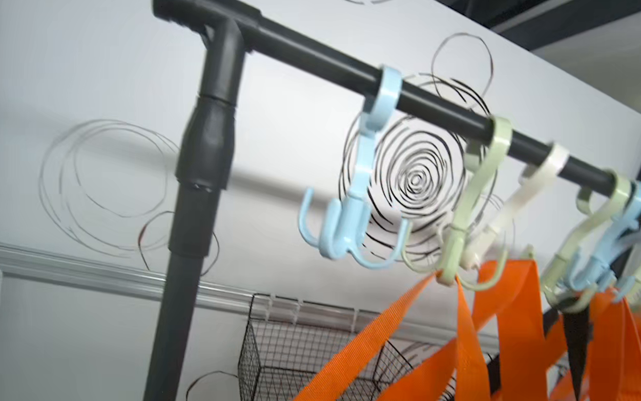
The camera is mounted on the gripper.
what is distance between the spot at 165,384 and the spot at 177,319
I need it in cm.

roughly 4.4 cm

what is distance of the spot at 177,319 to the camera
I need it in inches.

roughly 8.5 in

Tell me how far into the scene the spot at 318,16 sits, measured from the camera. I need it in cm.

roughly 55.2 cm

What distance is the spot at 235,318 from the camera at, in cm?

roughly 57.9 cm

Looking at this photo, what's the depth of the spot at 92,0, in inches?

roughly 18.6 in

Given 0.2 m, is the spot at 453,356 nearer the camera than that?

nope

